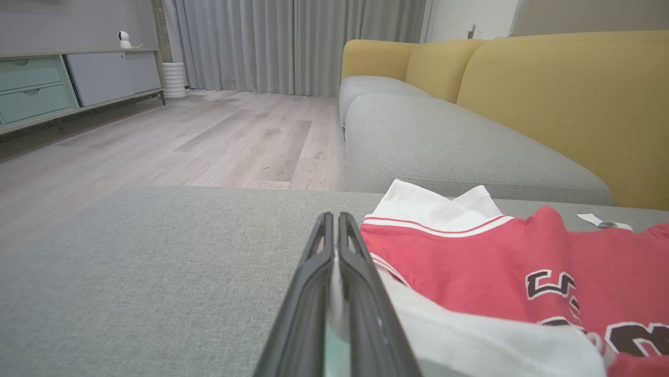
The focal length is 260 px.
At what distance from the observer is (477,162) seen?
1.819 feet

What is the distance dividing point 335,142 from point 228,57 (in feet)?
7.762

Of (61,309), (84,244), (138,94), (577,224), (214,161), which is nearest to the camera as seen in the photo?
(61,309)

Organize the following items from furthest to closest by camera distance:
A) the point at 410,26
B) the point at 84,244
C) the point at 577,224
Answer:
1. the point at 410,26
2. the point at 577,224
3. the point at 84,244

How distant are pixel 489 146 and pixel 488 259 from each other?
520 mm

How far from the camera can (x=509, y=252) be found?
0.735 ft

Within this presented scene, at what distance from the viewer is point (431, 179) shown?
0.505 metres

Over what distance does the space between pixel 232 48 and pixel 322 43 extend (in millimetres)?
1100

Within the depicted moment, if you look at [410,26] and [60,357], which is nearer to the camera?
[60,357]

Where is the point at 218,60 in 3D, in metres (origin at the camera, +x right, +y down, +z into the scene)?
(-1.437, -1.728, 3.136)

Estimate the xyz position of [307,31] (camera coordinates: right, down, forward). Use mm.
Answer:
(-322, -1997, 3000)

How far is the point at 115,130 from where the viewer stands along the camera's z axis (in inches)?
66.60

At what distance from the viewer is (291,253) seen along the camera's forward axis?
24.0cm

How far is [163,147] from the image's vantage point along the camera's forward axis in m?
1.460

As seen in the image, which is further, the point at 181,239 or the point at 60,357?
the point at 181,239

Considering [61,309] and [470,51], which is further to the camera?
[470,51]

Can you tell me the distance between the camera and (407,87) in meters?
1.713

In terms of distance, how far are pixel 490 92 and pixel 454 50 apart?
1.794 feet

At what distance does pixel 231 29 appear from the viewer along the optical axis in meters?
2.977

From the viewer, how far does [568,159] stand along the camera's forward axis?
648mm

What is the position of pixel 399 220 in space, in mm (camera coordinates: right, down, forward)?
(70, 23, 275)

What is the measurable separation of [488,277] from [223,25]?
3.756 m

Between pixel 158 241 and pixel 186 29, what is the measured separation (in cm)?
375.9
